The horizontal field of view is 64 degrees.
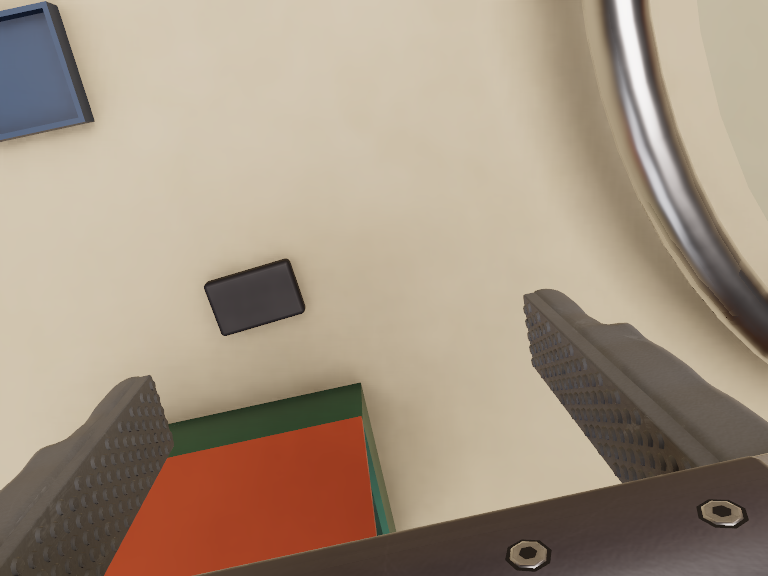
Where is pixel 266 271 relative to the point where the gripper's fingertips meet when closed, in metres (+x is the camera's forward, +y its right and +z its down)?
(0.089, -0.041, -0.032)

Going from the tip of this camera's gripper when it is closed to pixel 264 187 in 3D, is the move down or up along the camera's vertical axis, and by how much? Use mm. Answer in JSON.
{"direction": "up", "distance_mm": 69}

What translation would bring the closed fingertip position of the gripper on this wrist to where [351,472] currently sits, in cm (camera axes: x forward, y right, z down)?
(5.1, -0.1, 4.6)

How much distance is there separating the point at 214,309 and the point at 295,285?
0.124ft

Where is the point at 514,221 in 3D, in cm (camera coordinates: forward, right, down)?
(28.1, 6.0, -3.0)

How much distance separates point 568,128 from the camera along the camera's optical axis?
0.271m

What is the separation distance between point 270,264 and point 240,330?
3.4 cm

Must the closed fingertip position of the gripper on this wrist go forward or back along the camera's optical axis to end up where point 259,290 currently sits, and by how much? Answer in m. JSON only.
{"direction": "forward", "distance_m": 0.091}

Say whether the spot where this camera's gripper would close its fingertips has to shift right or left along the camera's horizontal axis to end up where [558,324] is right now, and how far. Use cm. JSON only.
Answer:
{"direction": "right", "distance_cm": 5.5}

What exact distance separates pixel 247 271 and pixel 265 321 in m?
0.024

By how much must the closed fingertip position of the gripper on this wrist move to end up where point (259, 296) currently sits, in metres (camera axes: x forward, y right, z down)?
(0.092, -0.044, -0.021)

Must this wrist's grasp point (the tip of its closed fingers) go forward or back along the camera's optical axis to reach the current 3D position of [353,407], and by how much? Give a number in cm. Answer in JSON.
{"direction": "forward", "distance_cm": 8.9}

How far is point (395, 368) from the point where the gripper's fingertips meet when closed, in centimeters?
11.5

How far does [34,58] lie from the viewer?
250mm

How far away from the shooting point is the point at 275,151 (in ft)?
0.876

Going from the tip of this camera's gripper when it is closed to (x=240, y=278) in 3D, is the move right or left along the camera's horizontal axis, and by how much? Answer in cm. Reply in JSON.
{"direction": "left", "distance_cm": 5.2}

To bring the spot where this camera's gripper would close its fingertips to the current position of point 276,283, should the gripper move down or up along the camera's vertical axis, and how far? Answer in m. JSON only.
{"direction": "up", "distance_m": 0.027}

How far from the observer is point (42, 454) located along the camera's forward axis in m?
0.140

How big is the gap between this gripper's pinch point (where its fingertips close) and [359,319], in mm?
106

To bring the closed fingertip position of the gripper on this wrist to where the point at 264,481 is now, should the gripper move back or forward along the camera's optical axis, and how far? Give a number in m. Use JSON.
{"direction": "forward", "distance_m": 0.055}
